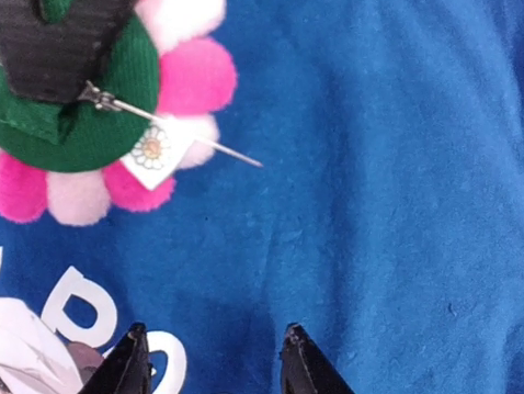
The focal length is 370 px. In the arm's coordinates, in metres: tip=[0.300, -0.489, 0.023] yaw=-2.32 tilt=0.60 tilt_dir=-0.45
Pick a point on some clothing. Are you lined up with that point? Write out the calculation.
Clothing: pixel (397, 44)
Spot straight below the gripper: (226, 322)
Offset right in the picture ≈ 0.056 m
Offset up in the picture ≈ 0.088 m
Picture right, in the arm's axes = (cos(yaw), sin(yaw)) = (cos(-2.32), sin(-2.32)) = (-0.681, -0.732)
Picture up, in the arm's axes = (-sin(yaw), cos(yaw)) = (0.732, -0.681)
Move = offset right · picture right + offset up · picture up = 0.056 · (-0.681, -0.732) + 0.088 · (0.732, -0.681) = (0.026, -0.101) m
Goal = tip + move = (0.300, -0.489) + (0.026, -0.101) = (0.326, -0.590) m
Distance to move = √(0.026² + (-0.101)²) = 0.104 m
Lined up (within 0.02 m)? 0.104 ≥ 0.02, so no
